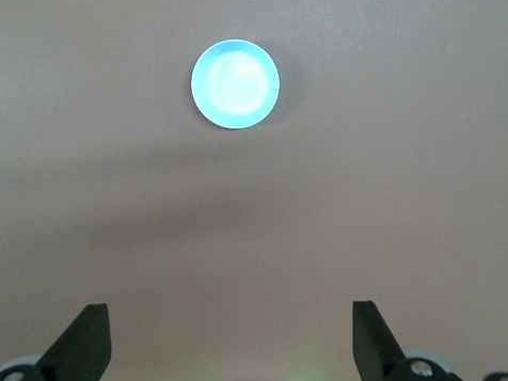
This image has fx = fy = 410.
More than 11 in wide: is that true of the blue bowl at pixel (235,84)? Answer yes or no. No
